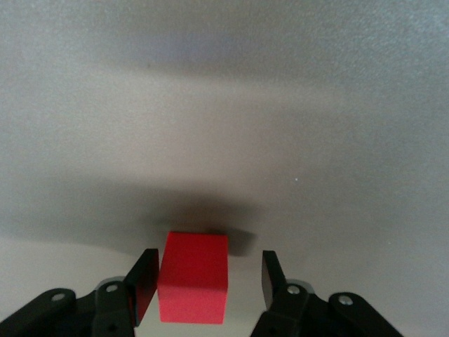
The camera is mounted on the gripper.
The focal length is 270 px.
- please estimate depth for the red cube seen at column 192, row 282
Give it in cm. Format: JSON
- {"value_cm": 12.8}
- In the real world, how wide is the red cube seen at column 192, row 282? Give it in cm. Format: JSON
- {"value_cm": 3.3}
